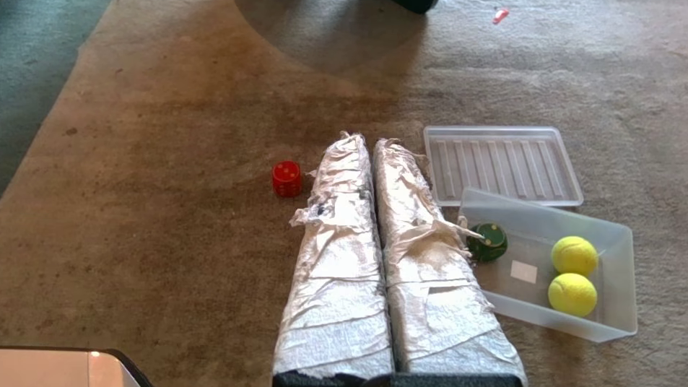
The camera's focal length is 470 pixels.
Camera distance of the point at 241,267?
76.4 cm.

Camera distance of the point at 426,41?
109.4 cm.

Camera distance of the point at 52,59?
103.2 cm.

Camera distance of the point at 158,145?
90.0 cm.

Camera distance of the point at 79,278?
74.7 cm.

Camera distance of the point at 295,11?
115.0 cm.

